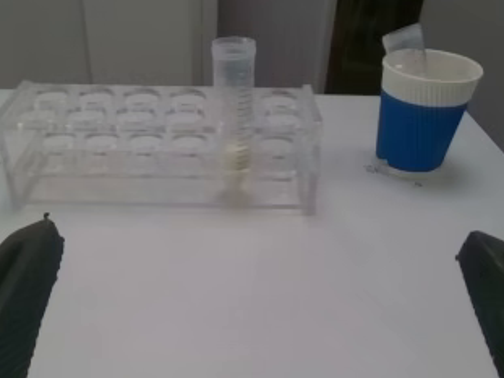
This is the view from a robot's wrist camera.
Operator: How wide does the cup at (431, 77) measure?
(A) 2.5 inches
(B) 1.5 inches
Robot: A
Operator: longest dimension the cup at (431, 77)
(A) 1.0 inches
(B) 2.5 inches
(C) 3.9 inches
(D) 1.6 inches
Robot: C
Operator: camera to the cup at (431, 77) distance pls
(A) 17.1 inches
(B) 10.6 inches
Robot: A
